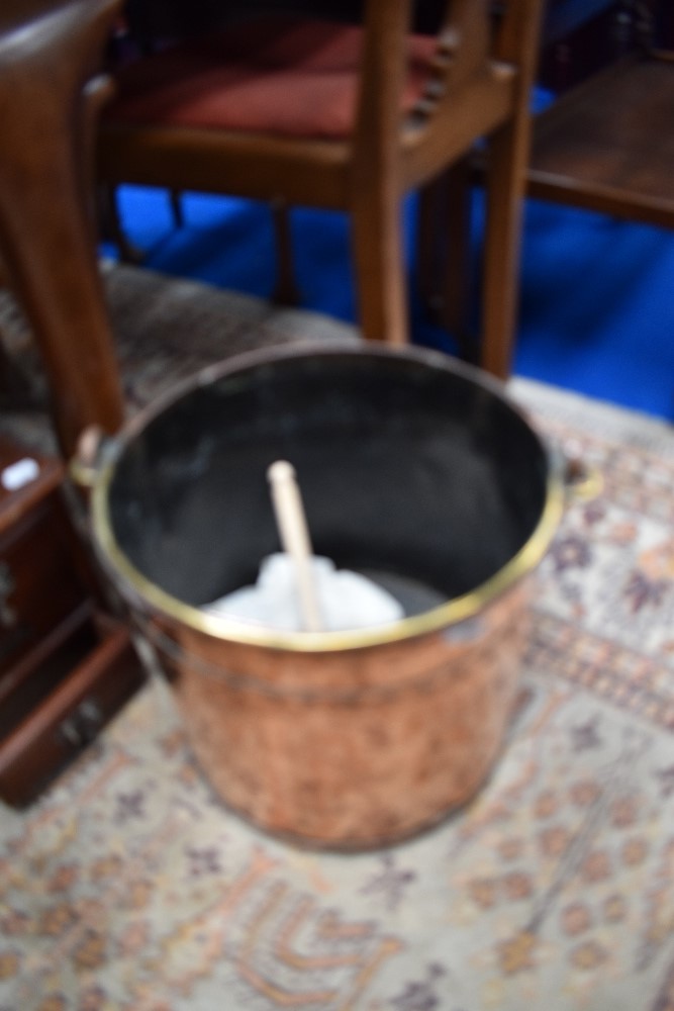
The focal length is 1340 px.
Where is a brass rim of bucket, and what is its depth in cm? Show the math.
Pixel: (325, 640)
Endpoints: (111, 567), (540, 559)
Size in pixels = sqrt((540 - 111)^2 + (567 - 559)^2) = 429 px
True size: about 32.0 cm
Distance = focal length * true size / size in pixels = 1340 * 32.0 / 429 = 100.0 cm
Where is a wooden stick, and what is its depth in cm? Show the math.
Pixel: (295, 539)
Endpoints: (277, 460), (315, 630)
Size in pixels = sqrt((315 - 277)^2 + (630 - 460)^2) = 174 px
True size: about 14.7 cm
Distance = focal length * true size / size in pixels = 1340 * 14.7 / 174 = 113.2 cm
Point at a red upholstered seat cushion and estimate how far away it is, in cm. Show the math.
Pixel: (261, 79)
Endpoints: (118, 91), (427, 67)
Size in pixels = sqrt((427 - 118)^2 + (91 - 67)^2) = 310 px
True size: about 33.3 cm
Distance = focal length * true size / size in pixels = 1340 * 33.3 / 310 = 143.9 cm
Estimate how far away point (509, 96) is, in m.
1.511
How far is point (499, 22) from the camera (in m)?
1.487
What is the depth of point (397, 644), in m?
0.990
